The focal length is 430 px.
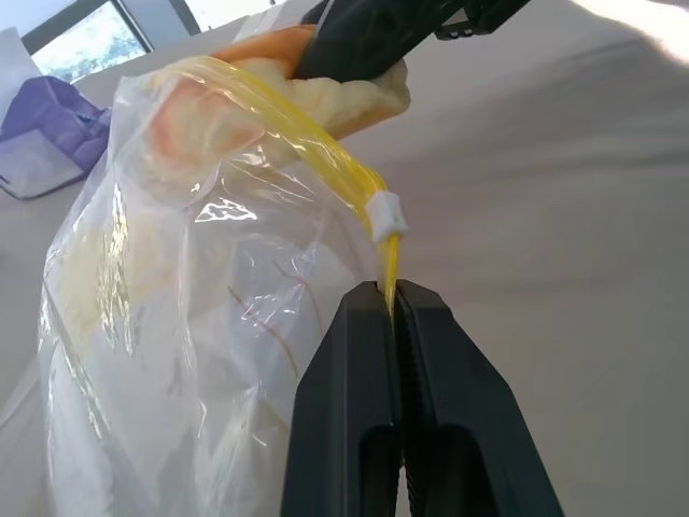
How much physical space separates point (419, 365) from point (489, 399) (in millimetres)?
11

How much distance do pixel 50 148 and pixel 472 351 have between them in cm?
44.6

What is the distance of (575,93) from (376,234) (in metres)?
0.209

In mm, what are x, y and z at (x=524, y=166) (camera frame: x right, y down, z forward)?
(90, -48, 211)

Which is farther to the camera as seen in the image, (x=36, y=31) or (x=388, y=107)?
(x=36, y=31)

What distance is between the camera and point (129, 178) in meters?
0.154

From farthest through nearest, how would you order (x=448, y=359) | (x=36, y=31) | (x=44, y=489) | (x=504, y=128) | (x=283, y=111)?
(x=36, y=31) > (x=504, y=128) > (x=44, y=489) > (x=283, y=111) > (x=448, y=359)

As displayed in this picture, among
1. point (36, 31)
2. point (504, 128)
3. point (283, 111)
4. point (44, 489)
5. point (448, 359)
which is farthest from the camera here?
point (36, 31)

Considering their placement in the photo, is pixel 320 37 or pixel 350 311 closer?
pixel 350 311

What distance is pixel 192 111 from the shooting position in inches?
5.19

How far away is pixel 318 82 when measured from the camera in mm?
132

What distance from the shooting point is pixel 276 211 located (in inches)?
5.38

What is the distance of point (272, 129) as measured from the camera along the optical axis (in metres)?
0.121

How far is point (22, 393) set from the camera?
23.2 cm

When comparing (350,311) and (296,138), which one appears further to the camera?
(296,138)

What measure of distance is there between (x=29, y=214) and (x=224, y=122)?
0.385 m

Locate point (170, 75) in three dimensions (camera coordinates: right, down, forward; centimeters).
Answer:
(-5.5, -6.0, 13.4)

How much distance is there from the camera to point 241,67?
126 mm

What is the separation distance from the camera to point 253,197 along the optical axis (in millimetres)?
137

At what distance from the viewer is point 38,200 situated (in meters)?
0.422

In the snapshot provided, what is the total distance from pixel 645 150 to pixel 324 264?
16.5cm

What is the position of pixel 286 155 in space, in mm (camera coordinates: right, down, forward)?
(-17, -32, 125)

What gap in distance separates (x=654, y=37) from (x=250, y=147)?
0.259 metres
